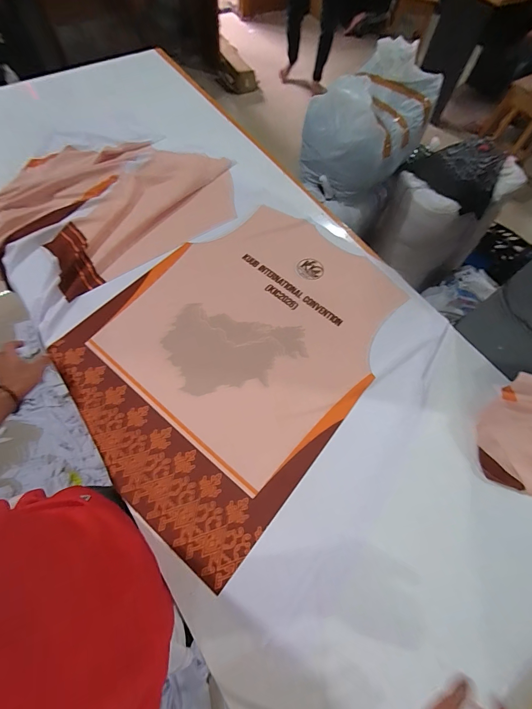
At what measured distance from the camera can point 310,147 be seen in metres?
1.042

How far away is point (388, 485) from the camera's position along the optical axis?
23.89 inches

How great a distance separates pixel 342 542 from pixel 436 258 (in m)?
1.204

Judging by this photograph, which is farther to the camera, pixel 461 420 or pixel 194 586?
pixel 461 420

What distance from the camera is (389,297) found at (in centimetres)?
77.8

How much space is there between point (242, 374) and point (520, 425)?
54.4 cm

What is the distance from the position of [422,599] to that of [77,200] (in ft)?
3.843

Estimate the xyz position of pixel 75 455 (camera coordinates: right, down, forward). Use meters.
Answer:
(-0.795, 0.421, 1.339)

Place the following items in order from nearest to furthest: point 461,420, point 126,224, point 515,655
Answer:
point 515,655 < point 461,420 < point 126,224

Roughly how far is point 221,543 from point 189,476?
4.98 inches

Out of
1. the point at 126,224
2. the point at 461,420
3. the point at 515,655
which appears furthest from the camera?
the point at 126,224

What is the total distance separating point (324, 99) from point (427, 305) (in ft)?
2.213

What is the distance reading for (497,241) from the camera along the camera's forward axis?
1.624 meters

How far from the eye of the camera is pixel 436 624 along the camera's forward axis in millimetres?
512

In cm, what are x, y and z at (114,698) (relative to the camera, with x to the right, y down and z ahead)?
(-12.4, 28.2, 26.3)

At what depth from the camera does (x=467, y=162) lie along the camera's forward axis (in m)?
1.199

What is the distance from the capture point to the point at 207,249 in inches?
32.04

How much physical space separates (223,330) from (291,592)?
1.672 feet

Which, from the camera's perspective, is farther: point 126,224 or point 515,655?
point 126,224

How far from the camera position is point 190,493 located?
58.3cm

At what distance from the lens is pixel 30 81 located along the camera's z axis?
45.93 inches

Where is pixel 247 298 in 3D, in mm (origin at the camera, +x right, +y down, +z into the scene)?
(-44, -133, 765)

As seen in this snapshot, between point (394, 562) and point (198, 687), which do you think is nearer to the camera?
point (394, 562)
